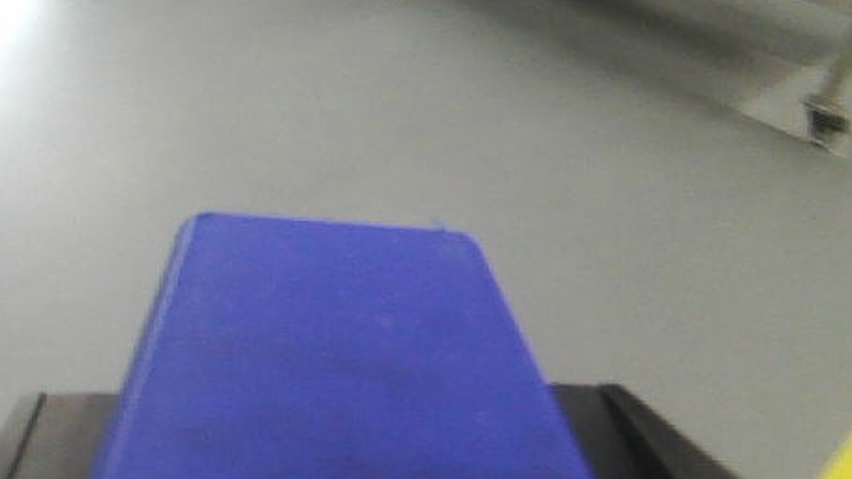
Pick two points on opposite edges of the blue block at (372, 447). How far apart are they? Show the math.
True size ≈ 4.2 cm
Endpoints: (102, 447), (577, 447)
Size in the image = 577 − 102 = 475 px
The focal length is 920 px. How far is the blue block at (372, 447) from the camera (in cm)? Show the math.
Depth = focal length × true size ÷ size in the image = 920 × 4.2 ÷ 475 = 8.1 cm
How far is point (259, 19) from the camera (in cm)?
261.2
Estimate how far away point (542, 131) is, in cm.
224.1
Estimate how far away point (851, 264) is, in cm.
189.8
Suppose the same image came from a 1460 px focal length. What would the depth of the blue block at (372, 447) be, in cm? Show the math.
Depth = focal length × true size ÷ size in the image = 1460 × 4.2 ÷ 475 = 12.9 cm
